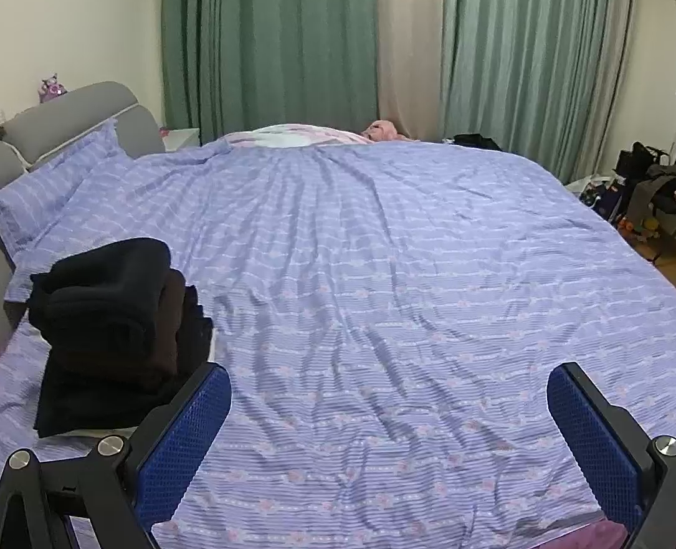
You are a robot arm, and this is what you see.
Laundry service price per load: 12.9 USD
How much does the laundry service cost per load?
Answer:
The laundry service costs 12.9 USD per load.
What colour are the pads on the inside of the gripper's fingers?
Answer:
Blue
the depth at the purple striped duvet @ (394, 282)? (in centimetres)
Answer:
The depth is 82.6 cm.
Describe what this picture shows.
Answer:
A gripper is held over a bed with striped purple bedding and a stack of dark folded clothes on it, with curtains in the background.
